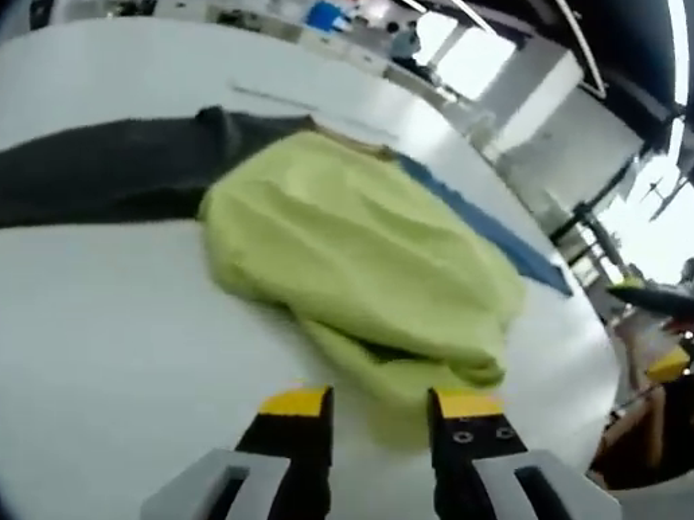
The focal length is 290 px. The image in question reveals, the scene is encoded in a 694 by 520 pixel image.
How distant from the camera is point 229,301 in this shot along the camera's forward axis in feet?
0.461

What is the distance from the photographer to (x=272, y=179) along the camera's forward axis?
207 mm

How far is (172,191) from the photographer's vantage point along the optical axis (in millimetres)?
159

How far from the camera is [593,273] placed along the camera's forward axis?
1618mm

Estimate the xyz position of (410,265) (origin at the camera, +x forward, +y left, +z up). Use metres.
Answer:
(0.172, -0.039, -0.003)

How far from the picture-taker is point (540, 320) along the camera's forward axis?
29.4 cm

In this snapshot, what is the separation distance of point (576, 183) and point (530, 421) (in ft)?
14.747

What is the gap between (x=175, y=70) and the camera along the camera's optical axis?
0.278 meters

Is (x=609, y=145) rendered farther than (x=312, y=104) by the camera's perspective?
Yes

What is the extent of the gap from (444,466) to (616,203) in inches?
179.81

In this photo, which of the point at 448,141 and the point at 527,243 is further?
the point at 448,141

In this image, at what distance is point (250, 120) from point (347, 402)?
26.6 cm

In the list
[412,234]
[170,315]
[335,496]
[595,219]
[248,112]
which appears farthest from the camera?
[595,219]

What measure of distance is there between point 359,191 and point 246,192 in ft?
0.363

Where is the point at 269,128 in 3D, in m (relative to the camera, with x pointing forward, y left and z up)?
(0.261, 0.081, 0.133)

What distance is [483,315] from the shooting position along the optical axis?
156 millimetres

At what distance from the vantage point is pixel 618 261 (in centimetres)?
52.5

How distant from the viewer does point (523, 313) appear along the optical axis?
28.3 centimetres

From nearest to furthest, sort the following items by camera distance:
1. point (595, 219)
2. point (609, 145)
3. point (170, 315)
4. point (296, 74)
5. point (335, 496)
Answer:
point (335, 496) → point (170, 315) → point (296, 74) → point (595, 219) → point (609, 145)

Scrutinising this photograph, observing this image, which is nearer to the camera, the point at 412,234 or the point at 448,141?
the point at 412,234

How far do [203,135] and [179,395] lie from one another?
208mm

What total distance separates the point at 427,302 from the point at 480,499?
11.8 centimetres

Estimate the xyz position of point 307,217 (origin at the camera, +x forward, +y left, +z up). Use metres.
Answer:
(0.194, 0.028, 0.030)
